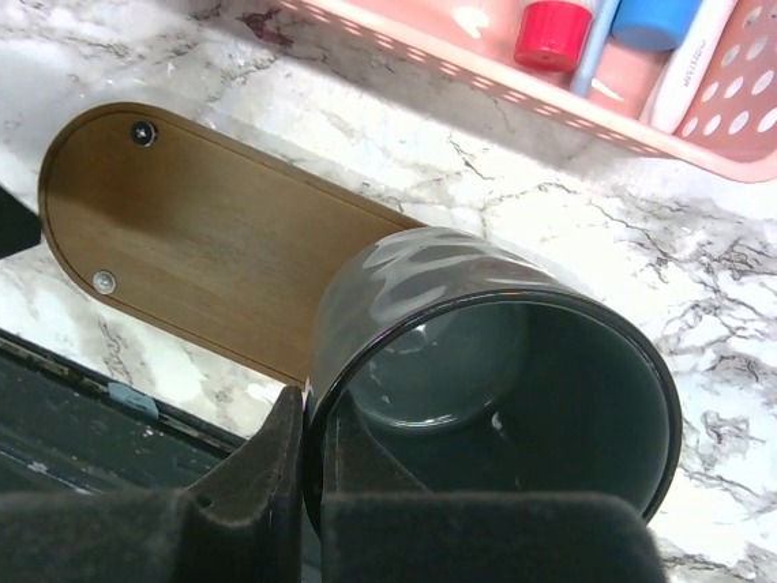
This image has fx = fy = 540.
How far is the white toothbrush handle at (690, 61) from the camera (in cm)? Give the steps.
True size ≈ 1.5 cm
Edges: (673, 53), (705, 69)
Size in the image = √((705 − 673)² + (69 − 53)²) = 36 px
Depth = focal length × true size / size in the image = 540 × 1.5 / 36 = 22.5 cm
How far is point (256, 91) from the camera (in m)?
0.26
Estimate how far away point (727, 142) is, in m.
0.20
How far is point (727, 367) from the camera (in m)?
0.28
